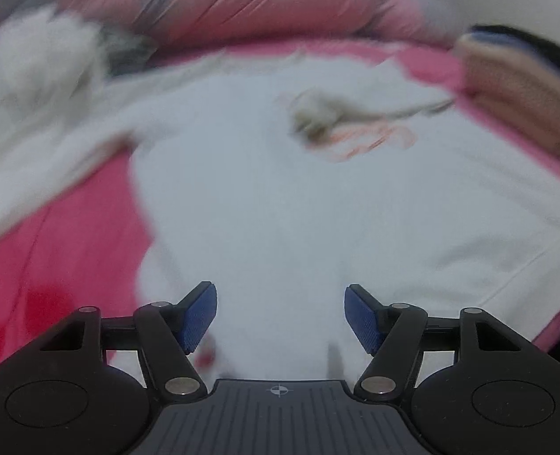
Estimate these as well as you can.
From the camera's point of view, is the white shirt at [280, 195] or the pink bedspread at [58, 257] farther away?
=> the white shirt
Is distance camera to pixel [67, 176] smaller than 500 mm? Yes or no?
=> yes
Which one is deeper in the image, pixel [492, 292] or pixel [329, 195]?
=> pixel [329, 195]
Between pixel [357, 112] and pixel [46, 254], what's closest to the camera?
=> pixel [46, 254]
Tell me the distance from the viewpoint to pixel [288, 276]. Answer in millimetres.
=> 225 mm
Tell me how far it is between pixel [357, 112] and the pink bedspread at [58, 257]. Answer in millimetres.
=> 369 mm
